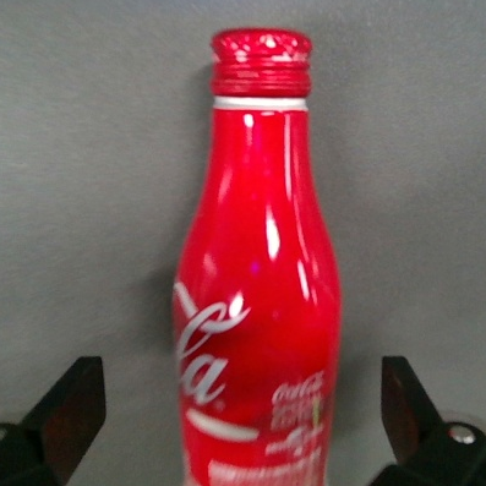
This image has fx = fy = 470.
Operator: What distance separates the coke bottle at (256, 315) from the cap at (260, 61)? Give it in meters. A rough figure will do.
Robot: 0.06 m
Operator: distance from camera to the cap? Give it in meters. A rough figure will do.
Robot: 0.12 m
